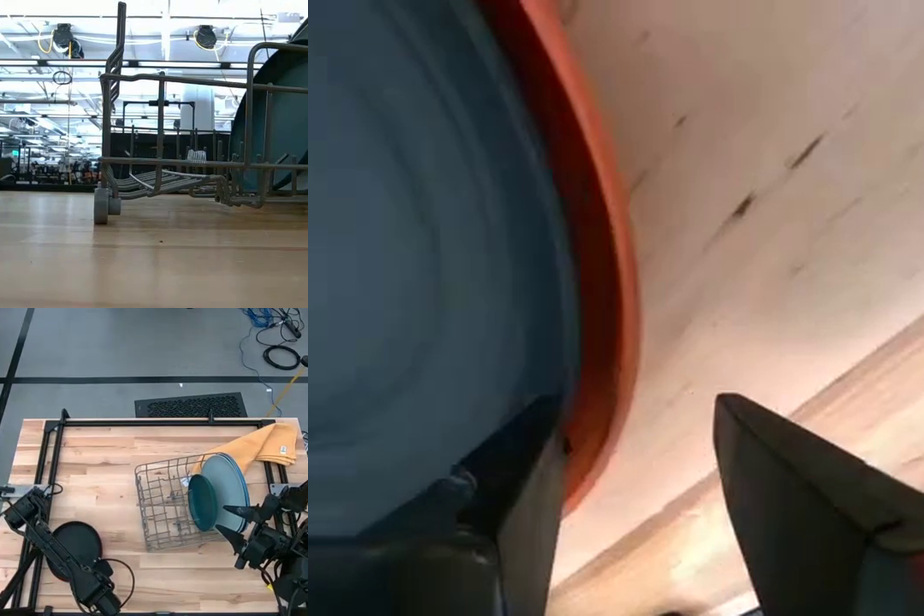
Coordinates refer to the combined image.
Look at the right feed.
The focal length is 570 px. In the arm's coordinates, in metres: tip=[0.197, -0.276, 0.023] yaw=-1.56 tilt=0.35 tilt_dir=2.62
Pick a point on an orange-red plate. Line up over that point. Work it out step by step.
Orange-red plate: at (609, 265)
Going straight down, the gripper lands at: (642, 395)
Gap right in the picture ≈ -0.008 m
Gap up in the picture ≈ 0.028 m
Picture right, in the arm's axes = (cos(yaw), sin(yaw)) = (cos(-1.56), sin(-1.56)) = (0.011, -1.000)
Picture up, in the arm's axes = (-sin(yaw), cos(yaw)) = (1.000, 0.011)
Move = gap right * picture right + gap up * picture up = -0.008 * (0.011, -1.000) + 0.028 * (1.000, 0.011) = (0.028, 0.008) m
Goal = tip + move = (0.197, -0.276) + (0.028, 0.008) = (0.225, -0.268) m
Distance to move = sqrt(0.028^2 + 0.008^2) = 0.029 m
Already lined up (within 0.02 m)? 0.029 >= 0.02, so no
